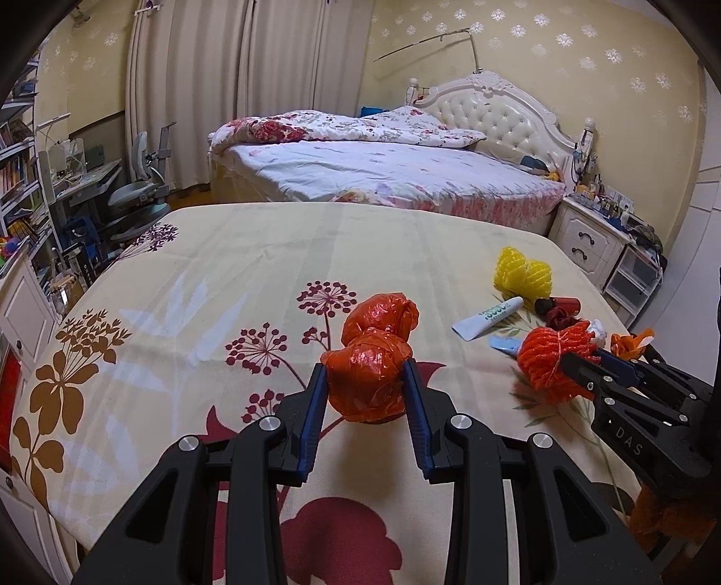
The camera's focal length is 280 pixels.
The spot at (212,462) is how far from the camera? Maybe 6.2 centimetres.
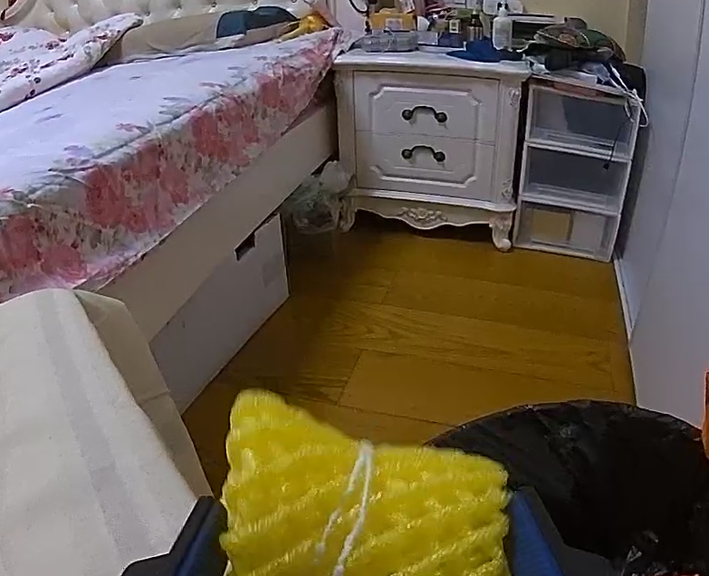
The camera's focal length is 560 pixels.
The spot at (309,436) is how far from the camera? Maybe 11.1 centimetres.
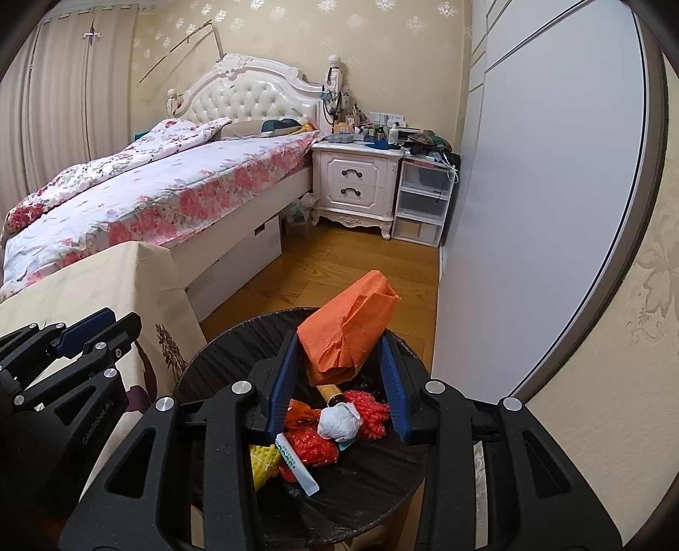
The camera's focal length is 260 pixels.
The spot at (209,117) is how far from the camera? Maybe 183.2 centimetres.
